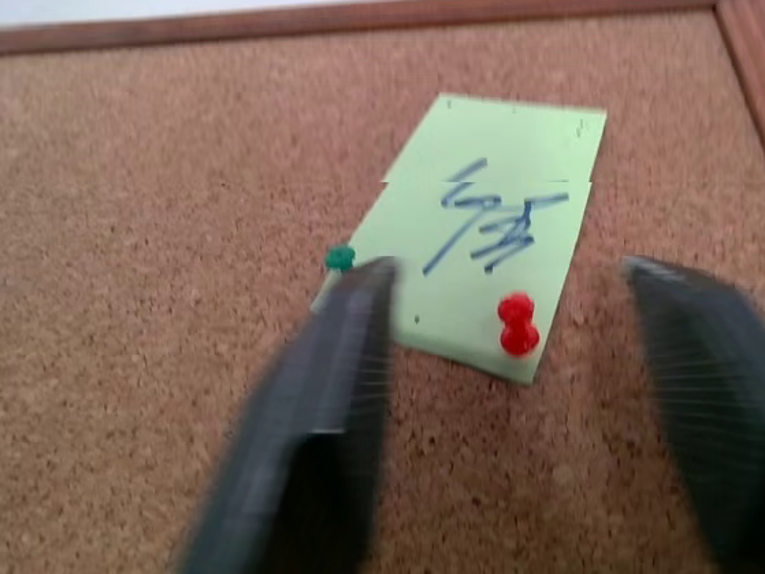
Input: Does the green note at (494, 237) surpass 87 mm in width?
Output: no
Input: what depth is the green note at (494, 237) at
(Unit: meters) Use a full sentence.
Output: The depth of the green note at (494, 237) is 0.128 m.
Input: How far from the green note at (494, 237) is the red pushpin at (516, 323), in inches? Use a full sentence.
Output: Between the red pushpin at (516, 323) and the green note at (494, 237), the distance is 1.2 in.
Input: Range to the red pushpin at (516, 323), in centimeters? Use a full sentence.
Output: The range from the camera to the red pushpin at (516, 323) is 10.3 cm.
